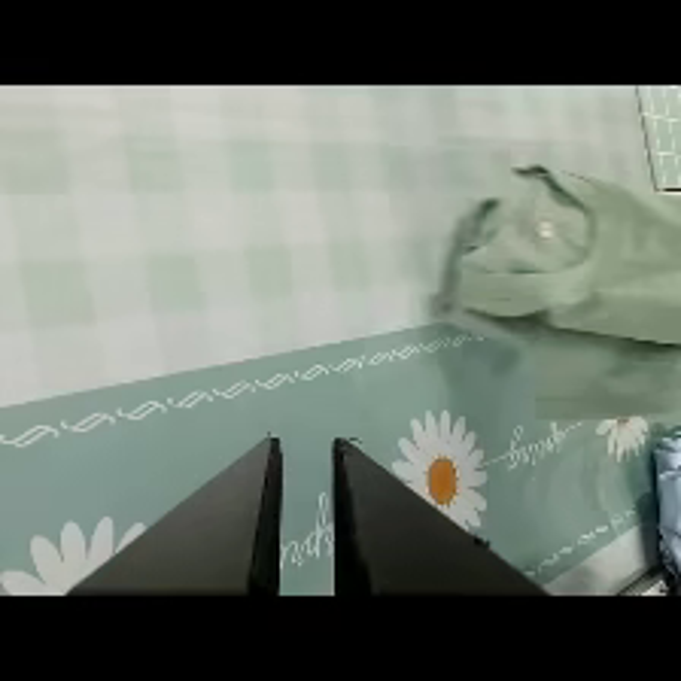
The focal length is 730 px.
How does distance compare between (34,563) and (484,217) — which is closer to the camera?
(34,563)

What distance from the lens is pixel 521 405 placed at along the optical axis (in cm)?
67.8

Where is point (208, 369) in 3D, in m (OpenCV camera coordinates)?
(-0.070, 0.011, 0.472)

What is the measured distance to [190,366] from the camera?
464 mm

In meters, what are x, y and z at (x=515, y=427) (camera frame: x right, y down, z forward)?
(0.182, 0.068, 0.670)

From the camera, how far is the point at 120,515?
0.425m

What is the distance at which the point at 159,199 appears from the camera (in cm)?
46.4

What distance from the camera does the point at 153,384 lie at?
448 millimetres

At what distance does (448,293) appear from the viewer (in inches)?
24.82

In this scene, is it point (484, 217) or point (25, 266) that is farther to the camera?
point (484, 217)

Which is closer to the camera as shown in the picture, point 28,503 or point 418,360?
point 28,503

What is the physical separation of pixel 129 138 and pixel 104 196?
4.3cm

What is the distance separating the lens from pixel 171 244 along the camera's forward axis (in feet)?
1.529

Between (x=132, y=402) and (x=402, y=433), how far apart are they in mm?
229

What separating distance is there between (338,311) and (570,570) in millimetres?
360

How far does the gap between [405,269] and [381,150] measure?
0.099 metres

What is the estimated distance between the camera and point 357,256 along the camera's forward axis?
1.858 feet

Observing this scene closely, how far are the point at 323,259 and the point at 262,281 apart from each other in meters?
0.060

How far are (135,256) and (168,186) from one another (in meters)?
0.054

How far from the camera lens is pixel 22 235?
40.8cm

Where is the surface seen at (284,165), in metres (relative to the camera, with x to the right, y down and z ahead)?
(-0.024, -0.136, 0.531)
